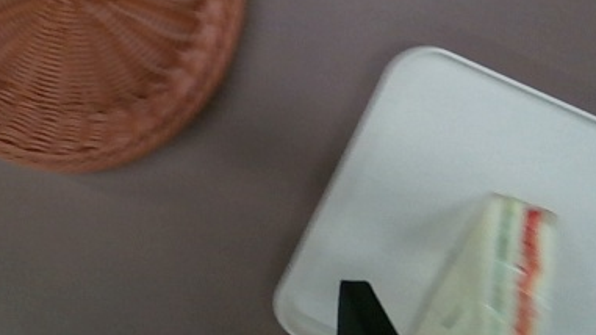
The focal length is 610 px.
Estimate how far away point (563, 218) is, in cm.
46.4
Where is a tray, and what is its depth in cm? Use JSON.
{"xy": [582, 182], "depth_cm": 45.8}
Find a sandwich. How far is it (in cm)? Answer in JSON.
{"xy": [493, 284], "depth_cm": 42.9}
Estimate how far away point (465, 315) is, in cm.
43.8
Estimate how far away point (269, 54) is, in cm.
48.5
